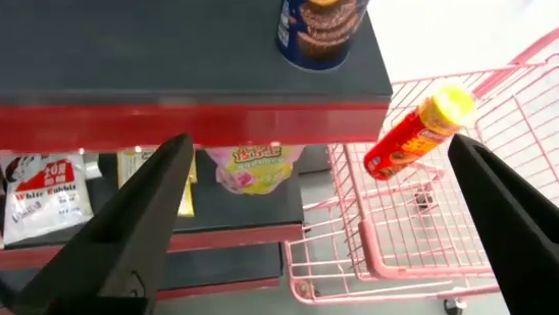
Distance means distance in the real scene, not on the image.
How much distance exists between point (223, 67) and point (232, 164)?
323mm

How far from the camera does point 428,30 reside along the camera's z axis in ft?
6.097

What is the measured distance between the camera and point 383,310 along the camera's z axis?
43.48 inches

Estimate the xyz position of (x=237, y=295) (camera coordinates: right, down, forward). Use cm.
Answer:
(-13.3, 43.1, 104.7)

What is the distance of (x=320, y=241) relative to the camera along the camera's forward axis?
3.782 ft

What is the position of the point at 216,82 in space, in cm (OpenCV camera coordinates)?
(-4.8, -5.7, 25.3)

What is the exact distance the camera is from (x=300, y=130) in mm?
277

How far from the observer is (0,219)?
1.907 feet

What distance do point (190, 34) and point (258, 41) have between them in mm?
56

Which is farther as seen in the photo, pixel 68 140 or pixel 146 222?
pixel 68 140

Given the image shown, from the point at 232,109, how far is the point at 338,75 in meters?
0.092

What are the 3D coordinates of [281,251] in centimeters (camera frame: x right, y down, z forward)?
(0.4, 28.8, 102.2)

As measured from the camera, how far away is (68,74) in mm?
240

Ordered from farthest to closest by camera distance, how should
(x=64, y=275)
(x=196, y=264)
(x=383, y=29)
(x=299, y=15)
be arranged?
1. (x=383, y=29)
2. (x=196, y=264)
3. (x=299, y=15)
4. (x=64, y=275)

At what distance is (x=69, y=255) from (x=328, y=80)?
23.2 centimetres

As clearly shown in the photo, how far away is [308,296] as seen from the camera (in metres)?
0.993

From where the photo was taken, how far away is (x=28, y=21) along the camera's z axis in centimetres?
26.1

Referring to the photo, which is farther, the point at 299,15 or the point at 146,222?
the point at 299,15

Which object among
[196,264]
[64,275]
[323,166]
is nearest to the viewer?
[64,275]

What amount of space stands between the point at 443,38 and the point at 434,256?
51.04 inches

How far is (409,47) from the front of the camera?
1.783m

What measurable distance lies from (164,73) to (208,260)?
82.1 cm

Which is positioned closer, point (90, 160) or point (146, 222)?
point (146, 222)
